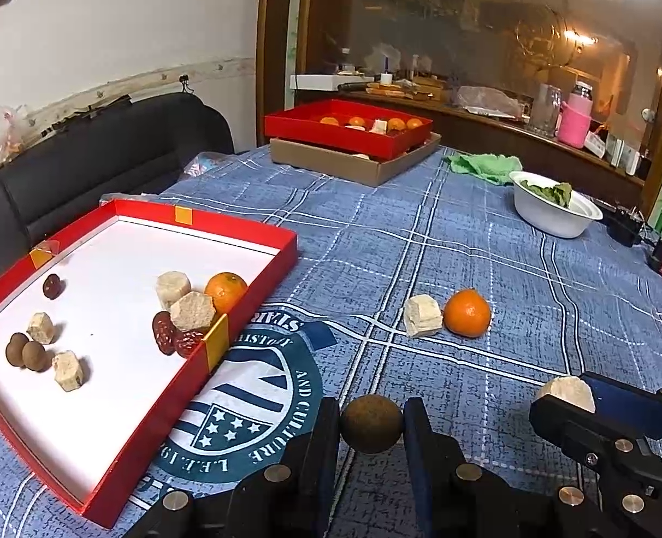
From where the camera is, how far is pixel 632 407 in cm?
9.0

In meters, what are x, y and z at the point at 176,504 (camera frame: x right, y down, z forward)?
(-0.040, 0.054, 0.060)

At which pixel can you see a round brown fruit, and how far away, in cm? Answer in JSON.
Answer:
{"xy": [371, 423], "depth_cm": 10.5}

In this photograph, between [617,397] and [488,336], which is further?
[488,336]

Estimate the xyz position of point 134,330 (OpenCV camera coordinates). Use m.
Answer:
(-0.147, 0.039, 0.215)

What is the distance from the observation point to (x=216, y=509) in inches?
2.54

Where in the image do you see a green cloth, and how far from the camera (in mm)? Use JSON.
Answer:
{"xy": [483, 166], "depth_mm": 557}

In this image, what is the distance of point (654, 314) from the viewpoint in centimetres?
25.8

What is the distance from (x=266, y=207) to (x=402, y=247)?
17.2 centimetres

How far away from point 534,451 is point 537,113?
915mm

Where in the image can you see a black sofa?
(89, 165)

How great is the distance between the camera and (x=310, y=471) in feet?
0.246

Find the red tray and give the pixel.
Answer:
(155, 395)

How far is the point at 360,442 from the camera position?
0.105 m

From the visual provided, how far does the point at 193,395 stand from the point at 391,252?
22.1cm

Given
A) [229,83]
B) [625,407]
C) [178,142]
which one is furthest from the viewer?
[229,83]

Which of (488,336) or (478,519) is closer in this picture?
(478,519)

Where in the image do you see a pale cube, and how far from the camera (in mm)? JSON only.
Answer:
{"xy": [423, 315], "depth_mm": 216}

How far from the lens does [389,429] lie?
0.104 m

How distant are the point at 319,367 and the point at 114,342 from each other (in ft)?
0.495

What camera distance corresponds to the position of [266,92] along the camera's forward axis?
1.332 metres

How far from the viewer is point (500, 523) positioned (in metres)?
0.049
